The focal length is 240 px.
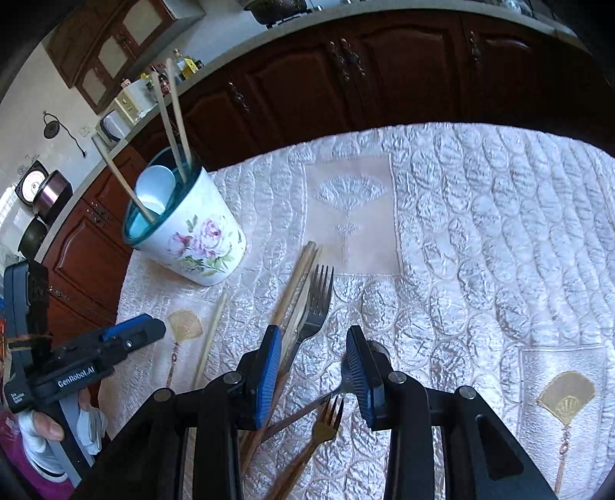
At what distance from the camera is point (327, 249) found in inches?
9.04

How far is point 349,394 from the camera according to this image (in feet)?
0.512

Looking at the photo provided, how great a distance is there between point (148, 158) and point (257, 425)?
1.484 meters

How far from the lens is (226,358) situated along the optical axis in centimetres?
20.9

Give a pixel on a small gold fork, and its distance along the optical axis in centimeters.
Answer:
[327,423], 14.9 centimeters

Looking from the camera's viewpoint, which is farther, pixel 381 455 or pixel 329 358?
pixel 329 358

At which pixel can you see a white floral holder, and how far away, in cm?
[200, 239], 21.8 cm

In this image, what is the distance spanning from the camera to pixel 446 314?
0.156 meters

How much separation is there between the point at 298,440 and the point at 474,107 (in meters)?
0.956

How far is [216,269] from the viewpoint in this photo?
0.258m

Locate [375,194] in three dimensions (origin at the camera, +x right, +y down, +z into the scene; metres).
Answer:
(0.068, -0.081, 0.230)

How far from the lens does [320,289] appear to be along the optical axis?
210 mm

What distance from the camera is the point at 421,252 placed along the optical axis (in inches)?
7.45

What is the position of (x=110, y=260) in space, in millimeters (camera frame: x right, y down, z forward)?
(-1034, -69, 906)

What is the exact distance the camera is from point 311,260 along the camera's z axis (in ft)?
0.759

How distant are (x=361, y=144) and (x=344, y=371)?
0.227 m

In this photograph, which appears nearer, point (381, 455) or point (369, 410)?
point (369, 410)

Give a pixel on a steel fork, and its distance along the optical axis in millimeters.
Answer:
[317, 304], 204 millimeters

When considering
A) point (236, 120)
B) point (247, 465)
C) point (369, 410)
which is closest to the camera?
point (369, 410)

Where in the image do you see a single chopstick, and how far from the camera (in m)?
(210, 339), 0.231 m

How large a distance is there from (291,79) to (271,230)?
69.9 cm

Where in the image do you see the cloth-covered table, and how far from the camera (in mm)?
(481,231), 173 mm
